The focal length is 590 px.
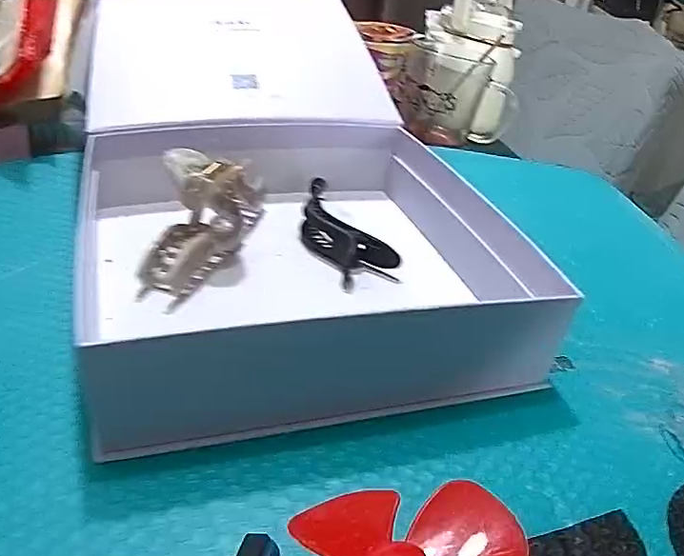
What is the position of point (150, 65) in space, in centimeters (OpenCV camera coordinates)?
(-14.1, -16.4, 40.2)

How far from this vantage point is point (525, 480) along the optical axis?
233 millimetres

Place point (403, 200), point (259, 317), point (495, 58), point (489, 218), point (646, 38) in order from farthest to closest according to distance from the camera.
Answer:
point (646, 38) > point (495, 58) > point (403, 200) > point (489, 218) > point (259, 317)

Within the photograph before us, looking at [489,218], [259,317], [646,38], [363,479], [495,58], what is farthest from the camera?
[646,38]

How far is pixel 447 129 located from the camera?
0.58 m

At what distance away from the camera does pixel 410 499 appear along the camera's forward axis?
0.22m

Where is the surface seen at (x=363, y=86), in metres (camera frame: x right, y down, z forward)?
(0.015, -0.152, 0.442)

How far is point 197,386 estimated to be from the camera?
0.689ft

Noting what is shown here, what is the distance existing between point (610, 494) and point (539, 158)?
2.411 feet

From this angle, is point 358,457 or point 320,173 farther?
point 320,173

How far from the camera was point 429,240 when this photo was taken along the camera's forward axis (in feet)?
1.29

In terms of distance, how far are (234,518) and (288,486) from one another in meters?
0.03

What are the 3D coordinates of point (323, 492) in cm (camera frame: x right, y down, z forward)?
(-0.8, 8.2, 21.5)

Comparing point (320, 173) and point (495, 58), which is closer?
point (320, 173)

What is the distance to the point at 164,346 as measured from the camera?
0.643 ft

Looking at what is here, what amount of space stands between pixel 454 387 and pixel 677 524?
0.414 ft

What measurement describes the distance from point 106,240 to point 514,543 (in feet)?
1.03

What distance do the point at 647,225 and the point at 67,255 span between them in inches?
18.91

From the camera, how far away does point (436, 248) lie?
385mm

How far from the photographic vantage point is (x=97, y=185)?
14.13 inches

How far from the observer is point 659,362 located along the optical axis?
0.33 metres

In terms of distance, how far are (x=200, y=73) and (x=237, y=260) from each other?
16.1 cm

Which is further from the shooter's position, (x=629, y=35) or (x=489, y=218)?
(x=629, y=35)
